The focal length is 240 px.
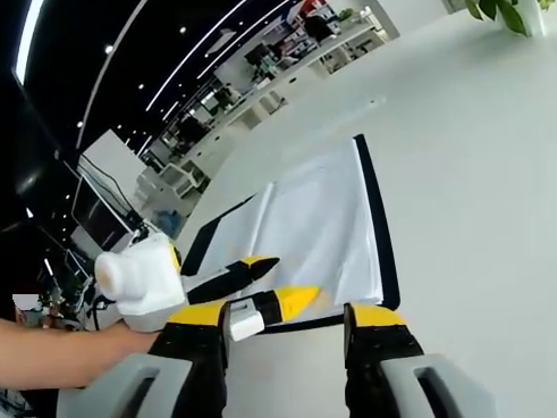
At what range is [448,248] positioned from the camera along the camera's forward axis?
167mm

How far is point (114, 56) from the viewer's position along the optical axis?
7.192 feet

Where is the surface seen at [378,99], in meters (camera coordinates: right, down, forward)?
(0.219, -0.240, 0.454)

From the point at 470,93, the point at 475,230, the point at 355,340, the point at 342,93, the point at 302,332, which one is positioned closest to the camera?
the point at 355,340

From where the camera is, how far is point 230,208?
0.598 m

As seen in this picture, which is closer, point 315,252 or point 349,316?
point 349,316

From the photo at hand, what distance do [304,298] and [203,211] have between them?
2.000ft

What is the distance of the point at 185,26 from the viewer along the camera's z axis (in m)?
3.266

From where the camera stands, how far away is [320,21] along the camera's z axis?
338.9cm

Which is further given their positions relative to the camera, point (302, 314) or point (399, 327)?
point (302, 314)

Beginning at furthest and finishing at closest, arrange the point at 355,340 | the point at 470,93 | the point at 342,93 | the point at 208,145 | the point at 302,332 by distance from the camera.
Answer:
1. the point at 208,145
2. the point at 342,93
3. the point at 470,93
4. the point at 302,332
5. the point at 355,340

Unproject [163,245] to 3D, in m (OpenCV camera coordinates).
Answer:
(-0.096, 0.031, 0.183)

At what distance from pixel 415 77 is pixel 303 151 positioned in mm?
315

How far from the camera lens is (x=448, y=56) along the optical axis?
36.6 centimetres

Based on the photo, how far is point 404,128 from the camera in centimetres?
32.2

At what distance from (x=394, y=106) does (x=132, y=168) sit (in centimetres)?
481.4

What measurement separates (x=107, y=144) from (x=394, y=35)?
5.182 metres

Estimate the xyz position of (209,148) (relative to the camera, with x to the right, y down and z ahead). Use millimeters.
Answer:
(-851, -740, 2787)

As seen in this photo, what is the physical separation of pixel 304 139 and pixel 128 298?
0.523 m

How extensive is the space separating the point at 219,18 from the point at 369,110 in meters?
5.304

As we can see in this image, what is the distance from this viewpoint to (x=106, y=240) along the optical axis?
0.693 m

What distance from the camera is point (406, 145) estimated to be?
0.293 m

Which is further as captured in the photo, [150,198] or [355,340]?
[150,198]
